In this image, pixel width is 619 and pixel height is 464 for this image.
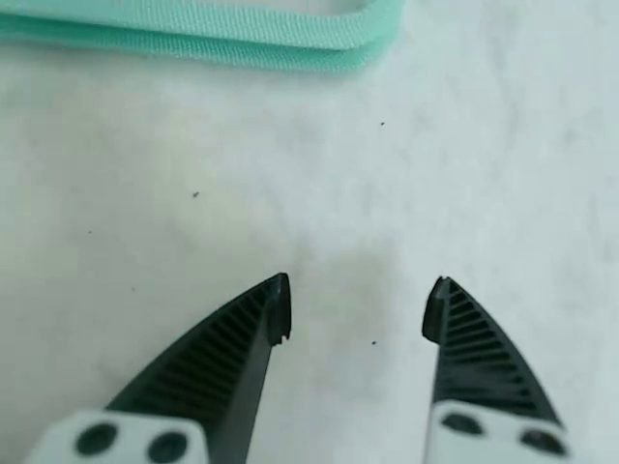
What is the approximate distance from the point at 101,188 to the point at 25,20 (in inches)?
3.23

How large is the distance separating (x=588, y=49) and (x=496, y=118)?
5.6 cm

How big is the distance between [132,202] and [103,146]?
2.6 centimetres

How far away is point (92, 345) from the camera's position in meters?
0.175

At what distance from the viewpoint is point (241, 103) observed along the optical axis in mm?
187

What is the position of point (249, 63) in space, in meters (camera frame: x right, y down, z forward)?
(-0.031, -0.073, 0.189)

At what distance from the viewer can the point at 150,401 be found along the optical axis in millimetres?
86

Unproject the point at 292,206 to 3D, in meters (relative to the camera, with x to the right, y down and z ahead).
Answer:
(-0.012, -0.011, 0.182)

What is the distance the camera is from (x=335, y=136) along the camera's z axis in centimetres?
18.7

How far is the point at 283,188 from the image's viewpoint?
0.602 feet

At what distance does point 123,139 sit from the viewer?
179 mm

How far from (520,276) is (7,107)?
0.733 ft

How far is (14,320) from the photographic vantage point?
0.169 meters

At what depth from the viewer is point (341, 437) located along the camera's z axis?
17.4 cm

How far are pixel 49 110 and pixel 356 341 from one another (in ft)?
0.515

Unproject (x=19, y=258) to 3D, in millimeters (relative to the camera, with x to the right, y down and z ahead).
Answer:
(-118, 10, 172)

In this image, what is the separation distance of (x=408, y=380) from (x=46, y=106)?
0.606ft

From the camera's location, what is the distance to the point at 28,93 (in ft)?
0.588
